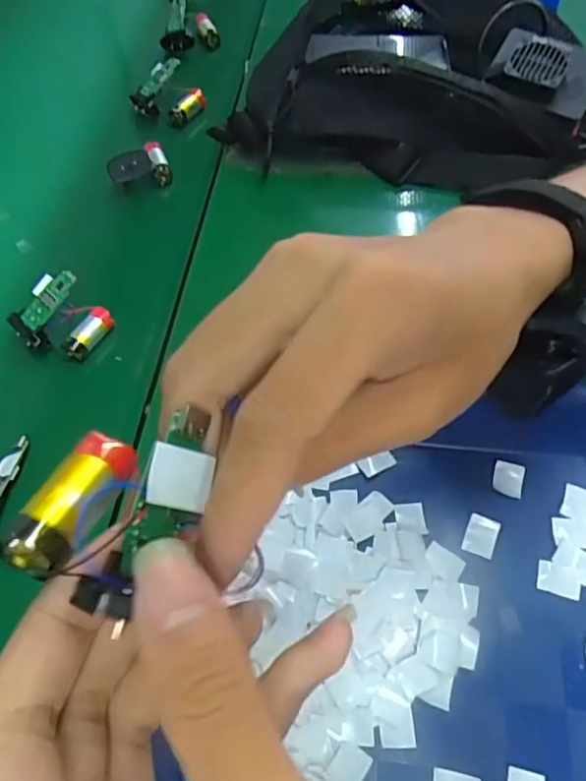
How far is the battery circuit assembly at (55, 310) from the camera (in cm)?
36.4
